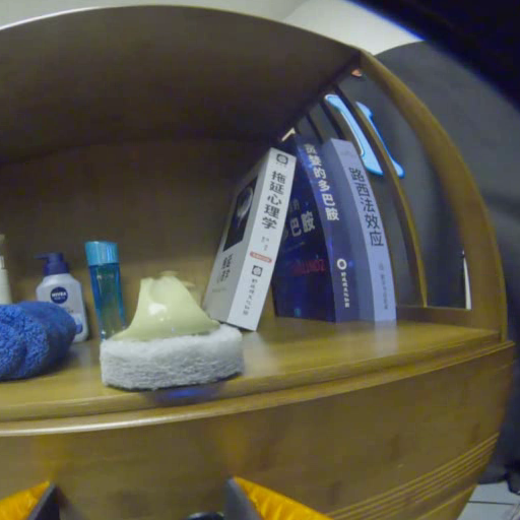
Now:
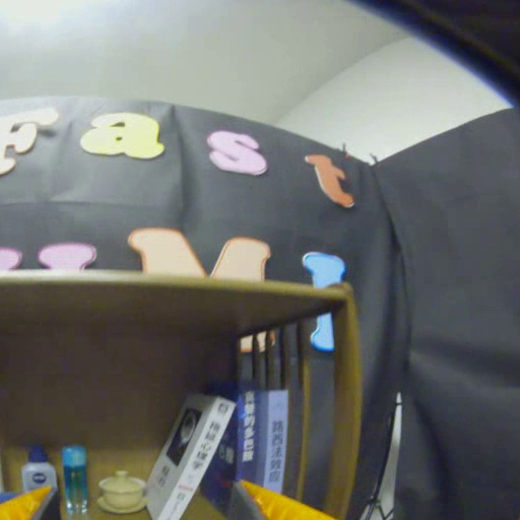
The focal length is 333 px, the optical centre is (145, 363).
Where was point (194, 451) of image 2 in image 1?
[259, 212]
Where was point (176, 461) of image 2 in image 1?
[238, 239]
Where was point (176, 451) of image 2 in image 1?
[236, 232]
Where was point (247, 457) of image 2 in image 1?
[331, 216]
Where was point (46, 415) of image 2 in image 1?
[67, 231]
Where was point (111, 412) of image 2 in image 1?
[147, 218]
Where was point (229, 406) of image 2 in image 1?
[289, 158]
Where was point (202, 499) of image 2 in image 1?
[282, 316]
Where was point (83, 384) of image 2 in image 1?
[109, 191]
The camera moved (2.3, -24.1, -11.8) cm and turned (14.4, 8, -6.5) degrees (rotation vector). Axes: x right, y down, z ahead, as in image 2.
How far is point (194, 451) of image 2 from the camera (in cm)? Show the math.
In image 1: (259, 212)
Lens distortion: too large to triangulate
Depth ≈ 46.3 cm
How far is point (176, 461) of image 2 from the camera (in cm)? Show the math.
In image 1: (238, 239)
Lens distortion: too large to triangulate
Depth ≈ 50.6 cm
